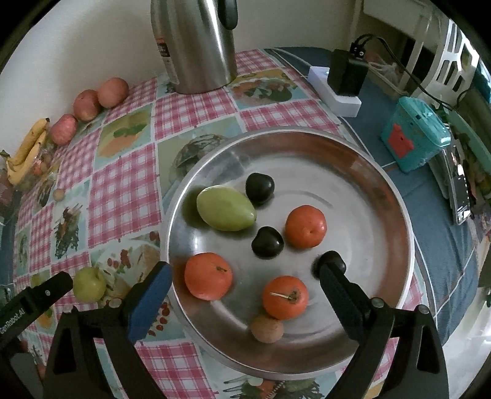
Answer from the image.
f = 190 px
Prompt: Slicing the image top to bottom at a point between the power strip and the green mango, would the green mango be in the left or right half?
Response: left

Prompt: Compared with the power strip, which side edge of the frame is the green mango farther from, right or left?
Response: right

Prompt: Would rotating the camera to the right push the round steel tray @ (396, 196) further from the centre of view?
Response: no

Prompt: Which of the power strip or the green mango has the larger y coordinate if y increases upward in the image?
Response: the power strip

